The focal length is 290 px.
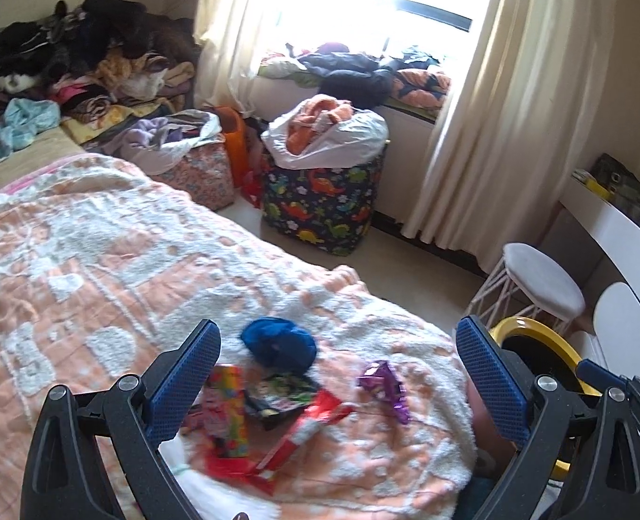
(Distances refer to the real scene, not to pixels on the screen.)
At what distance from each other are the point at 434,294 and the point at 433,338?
965mm

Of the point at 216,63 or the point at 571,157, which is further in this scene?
the point at 216,63

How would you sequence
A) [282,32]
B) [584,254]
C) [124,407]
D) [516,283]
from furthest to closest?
[282,32] > [584,254] > [516,283] > [124,407]

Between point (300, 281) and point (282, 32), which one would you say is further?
point (282, 32)

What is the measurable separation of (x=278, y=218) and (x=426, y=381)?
107.9 centimetres

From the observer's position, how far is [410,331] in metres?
0.346

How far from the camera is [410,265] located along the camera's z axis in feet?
4.479

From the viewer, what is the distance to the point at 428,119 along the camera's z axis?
1179 millimetres

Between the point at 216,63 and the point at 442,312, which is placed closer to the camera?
the point at 442,312

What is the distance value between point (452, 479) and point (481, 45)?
1321 mm

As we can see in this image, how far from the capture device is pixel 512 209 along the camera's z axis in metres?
1.095

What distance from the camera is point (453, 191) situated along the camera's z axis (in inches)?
45.97

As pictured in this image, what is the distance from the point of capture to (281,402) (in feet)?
0.733

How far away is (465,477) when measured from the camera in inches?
8.40

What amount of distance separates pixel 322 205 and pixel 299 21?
162.5 cm

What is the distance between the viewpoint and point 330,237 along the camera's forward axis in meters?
1.230

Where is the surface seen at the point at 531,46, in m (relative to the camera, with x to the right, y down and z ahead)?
(0.872, -0.878, 0.710)

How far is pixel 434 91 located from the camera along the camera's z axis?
1127 millimetres

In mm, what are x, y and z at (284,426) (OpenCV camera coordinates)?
(-32, 143, 219)

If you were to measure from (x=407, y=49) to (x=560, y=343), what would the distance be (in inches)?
62.79

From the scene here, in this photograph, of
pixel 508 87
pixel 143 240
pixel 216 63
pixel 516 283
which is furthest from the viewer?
pixel 216 63

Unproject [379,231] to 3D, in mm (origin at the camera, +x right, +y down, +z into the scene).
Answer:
(318, -151, 1528)

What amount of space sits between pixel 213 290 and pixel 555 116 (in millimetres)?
1335
